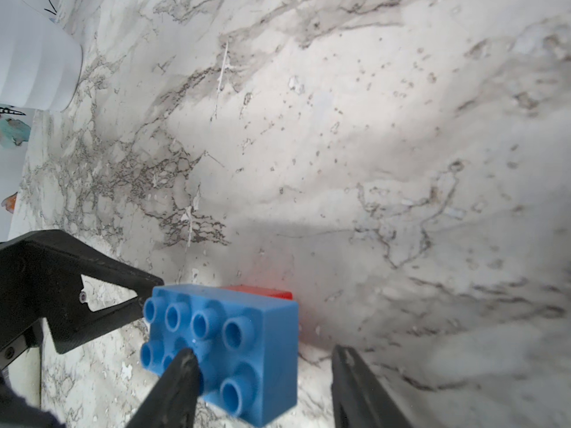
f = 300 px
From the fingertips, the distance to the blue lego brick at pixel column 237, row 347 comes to 1.7 centimetres.
